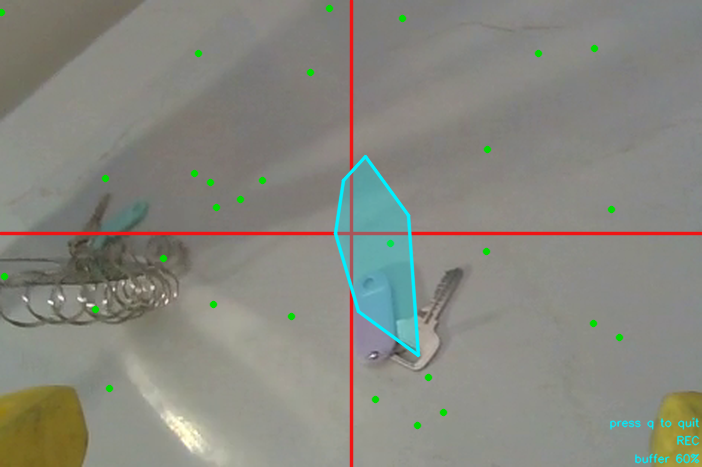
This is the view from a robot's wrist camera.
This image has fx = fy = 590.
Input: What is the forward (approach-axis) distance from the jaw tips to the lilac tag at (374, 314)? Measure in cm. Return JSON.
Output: {"result_cm": 15.4}
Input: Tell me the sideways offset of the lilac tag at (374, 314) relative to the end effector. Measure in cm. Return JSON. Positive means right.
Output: {"right_cm": 0.4}
